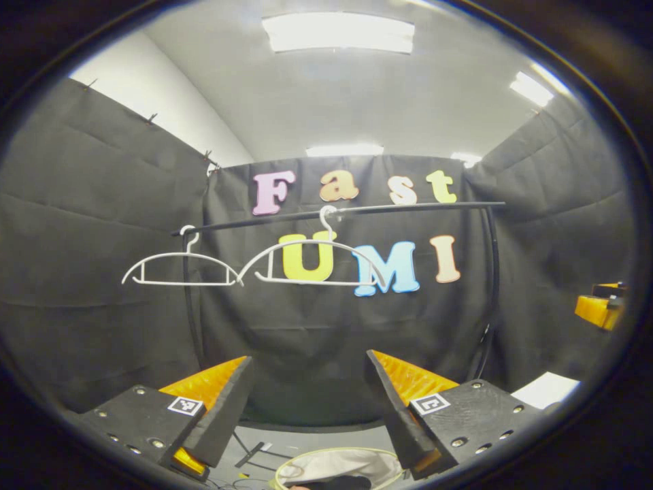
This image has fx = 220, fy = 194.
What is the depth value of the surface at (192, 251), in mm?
That's 1153 mm.
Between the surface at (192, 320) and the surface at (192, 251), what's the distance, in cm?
Roughly 70.5 cm.
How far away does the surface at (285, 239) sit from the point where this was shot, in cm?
The depth is 125.3 cm.
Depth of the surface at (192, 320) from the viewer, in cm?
60.7 cm from the camera.
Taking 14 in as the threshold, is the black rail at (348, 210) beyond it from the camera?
Yes
